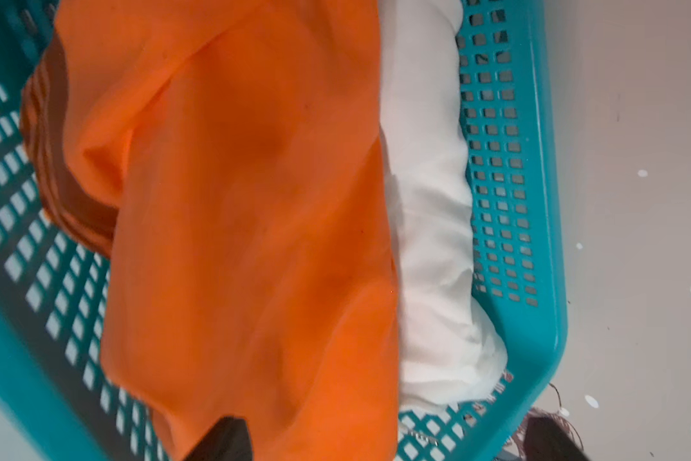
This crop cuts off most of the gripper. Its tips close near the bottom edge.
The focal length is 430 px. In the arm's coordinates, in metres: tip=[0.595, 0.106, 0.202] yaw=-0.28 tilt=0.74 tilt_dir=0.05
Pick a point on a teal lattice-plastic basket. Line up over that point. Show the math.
Teal lattice-plastic basket: at (517, 80)
Spot straight below the gripper: (240, 295)
Error right in the picture ≈ 0.165 m
Error up in the picture ≈ 0.069 m
Picture right, in the arm's axes = (cos(yaw), sin(yaw)) = (cos(-0.28), sin(-0.28)) = (0.961, -0.276)
Picture up, in the arm's axes = (-sin(yaw), cos(yaw)) = (0.276, 0.961)
Move = error right × picture right + error up × picture up = 0.165 × (0.961, -0.276) + 0.069 × (0.276, 0.961) = (0.178, 0.021) m
Goal = tip + move = (0.595, 0.106) + (0.178, 0.021) = (0.773, 0.127) m
Distance to move = √(0.178² + 0.021²) = 0.179 m
Lined up already (within 0.02 m)? 0.179 ≥ 0.02, so no
